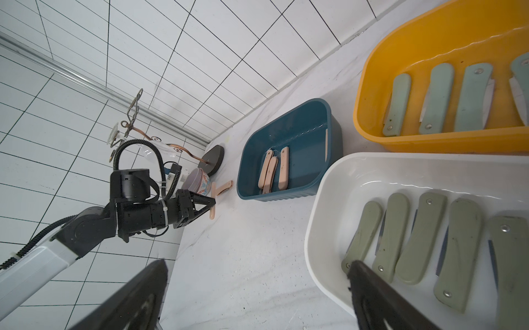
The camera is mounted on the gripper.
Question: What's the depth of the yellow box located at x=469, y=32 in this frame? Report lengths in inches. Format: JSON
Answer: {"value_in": 8.8}

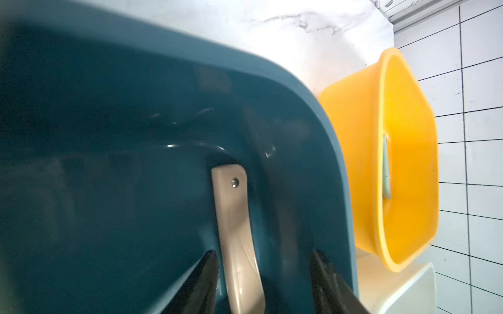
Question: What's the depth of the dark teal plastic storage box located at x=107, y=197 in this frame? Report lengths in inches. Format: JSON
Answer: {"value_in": 2.9}

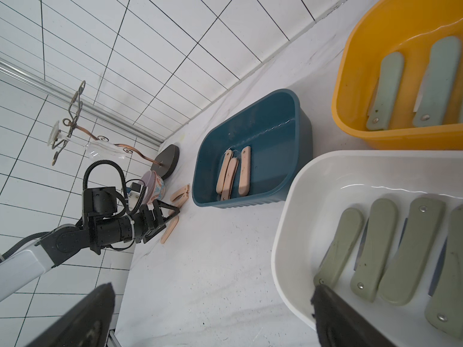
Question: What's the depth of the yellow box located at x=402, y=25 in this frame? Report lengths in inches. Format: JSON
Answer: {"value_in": 9.3}

